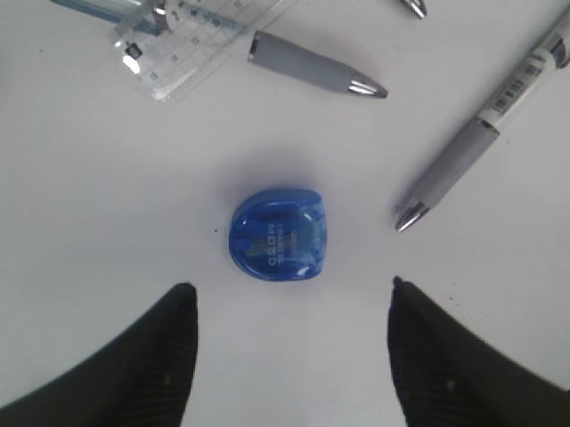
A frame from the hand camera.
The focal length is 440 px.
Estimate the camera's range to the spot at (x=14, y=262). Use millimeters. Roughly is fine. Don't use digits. One hundred ninety-one millimetres.
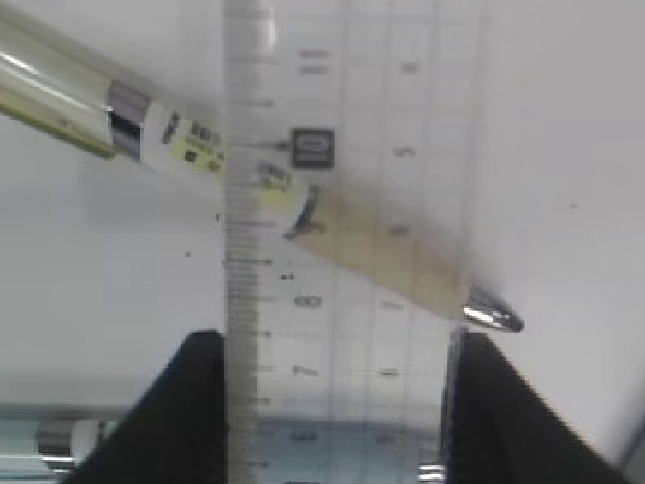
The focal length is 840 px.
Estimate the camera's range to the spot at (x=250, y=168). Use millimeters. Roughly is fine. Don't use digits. One hundred four millimetres.
